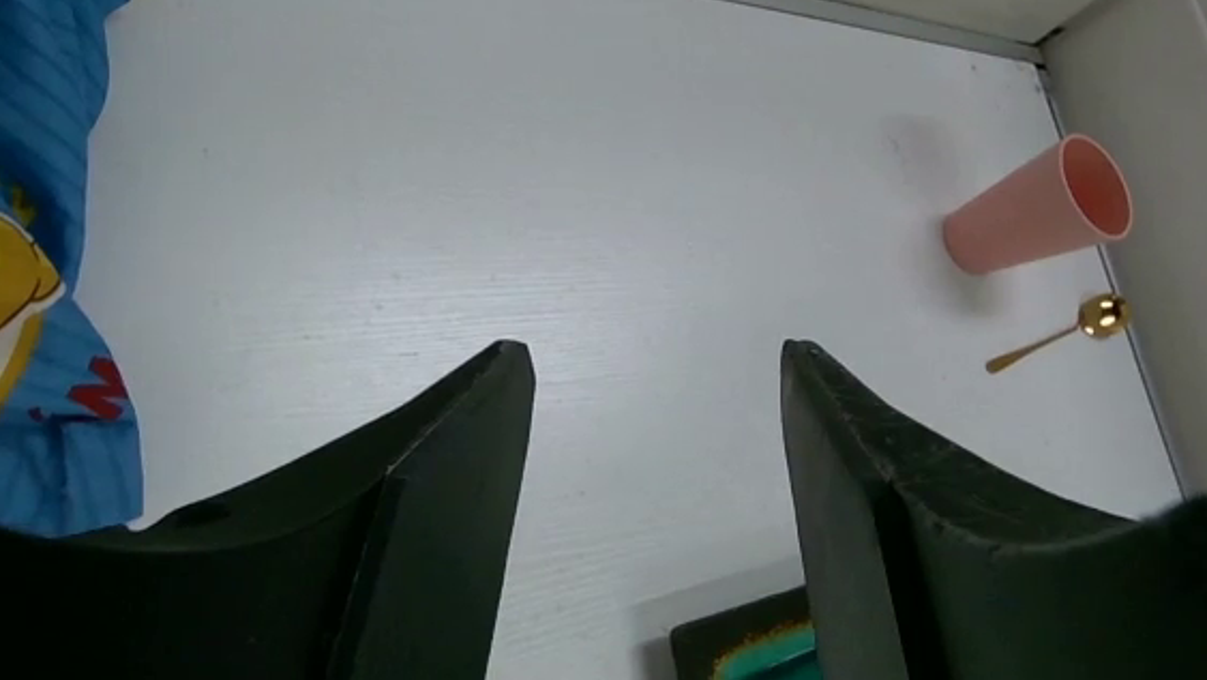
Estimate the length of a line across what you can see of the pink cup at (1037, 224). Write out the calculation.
Physical size ≈ 7.4 cm
Opposite edges: (1023, 165), (1046, 257)
Size in pixels = √((1046 - 1023)² + (257 - 165)²) = 95 px
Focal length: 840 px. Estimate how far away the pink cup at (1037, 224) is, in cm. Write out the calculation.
Distance from the camera = focal length · physical size / size in pixels = 840 · 7.4 / 95 = 65.4 cm
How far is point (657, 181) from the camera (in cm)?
57.8
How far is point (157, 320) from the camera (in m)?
0.390
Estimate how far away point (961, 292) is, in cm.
71.4
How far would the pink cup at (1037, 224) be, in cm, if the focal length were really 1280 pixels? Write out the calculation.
Distance from the camera = focal length · physical size / size in pixels = 1280 · 7.4 / 95 = 99.7 cm
